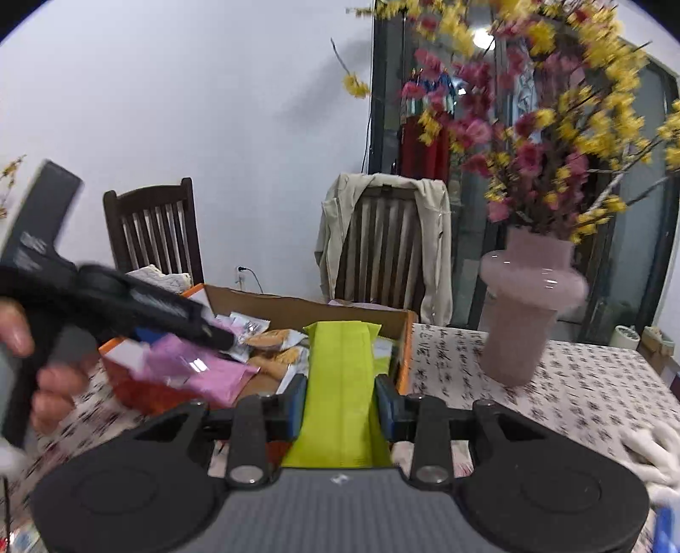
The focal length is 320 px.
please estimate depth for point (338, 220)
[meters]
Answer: That's 1.200 m.
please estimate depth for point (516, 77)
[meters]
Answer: That's 0.234 m.
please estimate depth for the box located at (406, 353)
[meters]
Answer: That's 0.315 m.
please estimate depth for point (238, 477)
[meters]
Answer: That's 0.054 m.
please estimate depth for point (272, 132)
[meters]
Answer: That's 1.544 m.
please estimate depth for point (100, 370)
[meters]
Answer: That's 0.348 m.
